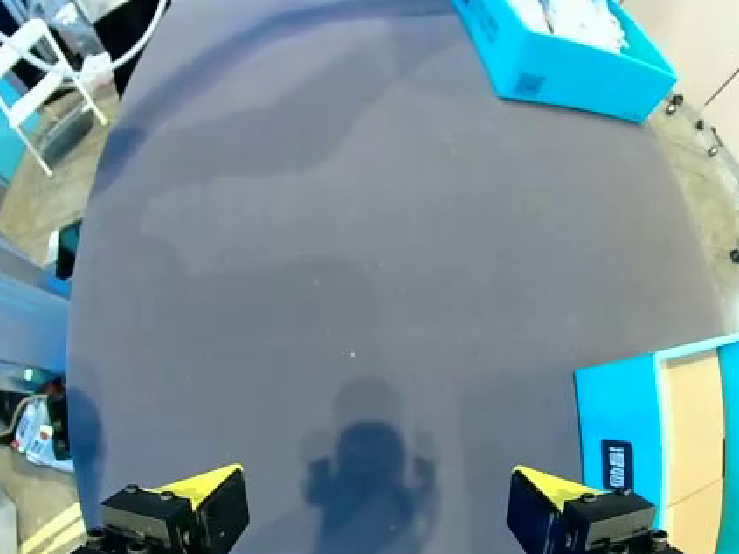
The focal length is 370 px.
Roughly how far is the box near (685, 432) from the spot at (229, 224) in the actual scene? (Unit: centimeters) 66.5 cm
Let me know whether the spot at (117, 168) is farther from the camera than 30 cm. yes
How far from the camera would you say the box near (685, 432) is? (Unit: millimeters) 331 mm
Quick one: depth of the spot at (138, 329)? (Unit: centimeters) 38.3 cm
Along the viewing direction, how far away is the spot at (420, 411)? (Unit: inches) 13.9 in
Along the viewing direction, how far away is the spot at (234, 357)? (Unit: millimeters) 373 mm
